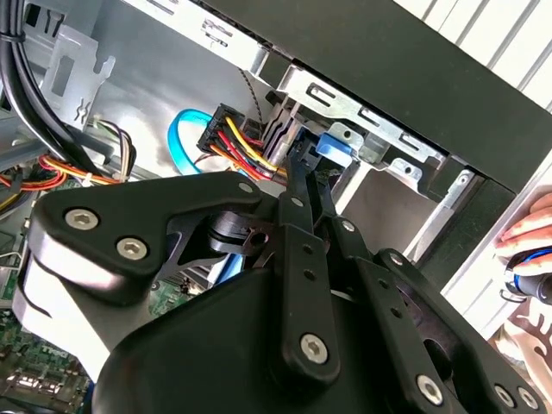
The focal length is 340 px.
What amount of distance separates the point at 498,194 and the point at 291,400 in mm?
145

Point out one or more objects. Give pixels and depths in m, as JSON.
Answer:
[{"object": "power plug", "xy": [226, 129], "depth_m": 0.163}]

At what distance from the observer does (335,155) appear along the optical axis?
0.510 feet

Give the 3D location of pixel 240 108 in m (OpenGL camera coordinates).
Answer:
(-0.031, 0.086, -0.301)

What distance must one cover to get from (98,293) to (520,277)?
0.419 metres

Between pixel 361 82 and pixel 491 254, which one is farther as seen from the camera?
pixel 491 254

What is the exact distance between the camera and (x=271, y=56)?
0.436ft

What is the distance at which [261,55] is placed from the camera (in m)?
0.133

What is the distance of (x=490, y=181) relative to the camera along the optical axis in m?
0.154

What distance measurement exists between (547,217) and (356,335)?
1.176 ft

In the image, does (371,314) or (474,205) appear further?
(474,205)

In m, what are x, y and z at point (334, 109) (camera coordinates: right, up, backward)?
(0.025, 0.040, -0.142)

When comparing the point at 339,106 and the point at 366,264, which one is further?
the point at 339,106

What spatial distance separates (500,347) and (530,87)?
0.533 meters

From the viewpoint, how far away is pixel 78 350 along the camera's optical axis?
0.070 metres

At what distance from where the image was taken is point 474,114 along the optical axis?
142 millimetres

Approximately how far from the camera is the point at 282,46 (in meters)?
0.128

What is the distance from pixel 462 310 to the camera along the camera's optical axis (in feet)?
1.317
